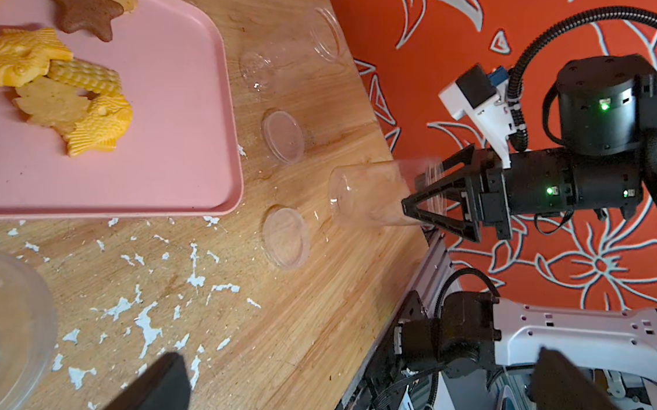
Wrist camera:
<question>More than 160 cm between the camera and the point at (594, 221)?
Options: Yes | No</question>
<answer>No</answer>
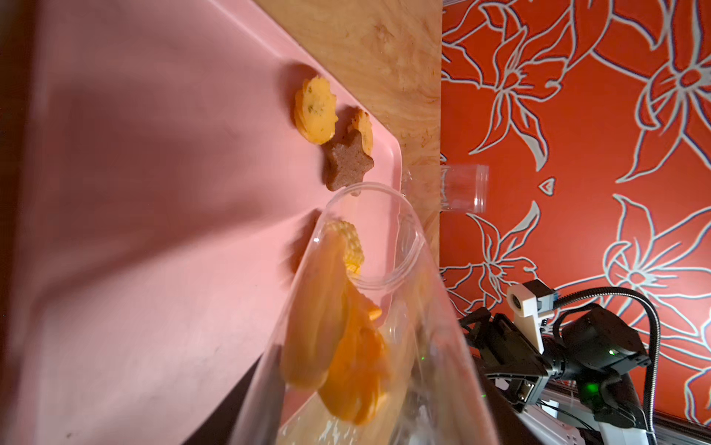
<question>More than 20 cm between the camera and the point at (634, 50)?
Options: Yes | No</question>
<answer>Yes</answer>
